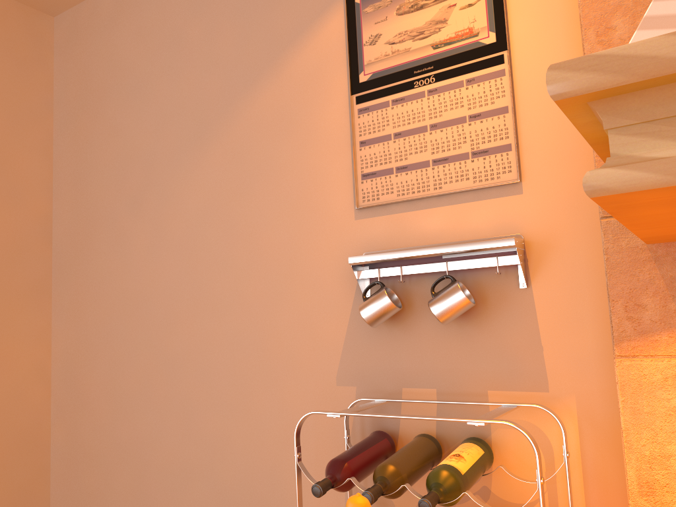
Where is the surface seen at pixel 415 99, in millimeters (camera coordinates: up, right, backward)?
(376, 189, -1427)

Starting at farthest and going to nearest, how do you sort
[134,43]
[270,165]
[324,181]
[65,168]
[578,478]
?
[65,168] → [134,43] → [270,165] → [324,181] → [578,478]

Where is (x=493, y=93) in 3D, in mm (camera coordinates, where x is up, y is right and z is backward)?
(361, 351, -1321)

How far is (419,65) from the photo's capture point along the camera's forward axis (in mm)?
1428

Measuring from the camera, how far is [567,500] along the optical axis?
1.18m

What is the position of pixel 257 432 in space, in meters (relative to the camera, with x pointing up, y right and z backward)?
(-0.50, -0.22, -1.63)

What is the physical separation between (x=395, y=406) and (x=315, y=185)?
0.61 metres

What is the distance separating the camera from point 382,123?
147 centimetres

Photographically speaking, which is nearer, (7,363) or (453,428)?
(453,428)

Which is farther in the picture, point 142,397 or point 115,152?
point 115,152

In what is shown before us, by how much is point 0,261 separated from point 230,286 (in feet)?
3.10

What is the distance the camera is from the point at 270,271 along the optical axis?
1640mm

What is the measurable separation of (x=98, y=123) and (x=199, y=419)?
3.73 ft

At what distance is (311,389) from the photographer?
1.54m

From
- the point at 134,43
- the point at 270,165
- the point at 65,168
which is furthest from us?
the point at 65,168

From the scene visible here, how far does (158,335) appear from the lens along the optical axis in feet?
6.15

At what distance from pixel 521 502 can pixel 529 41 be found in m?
0.99

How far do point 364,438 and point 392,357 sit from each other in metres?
0.22

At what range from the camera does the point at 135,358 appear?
1.93 m

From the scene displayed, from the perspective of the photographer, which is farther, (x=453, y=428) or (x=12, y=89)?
(x=12, y=89)

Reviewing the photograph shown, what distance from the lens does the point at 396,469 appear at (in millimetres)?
1147

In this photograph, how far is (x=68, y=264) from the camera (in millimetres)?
2167

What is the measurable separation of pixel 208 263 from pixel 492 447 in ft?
3.17
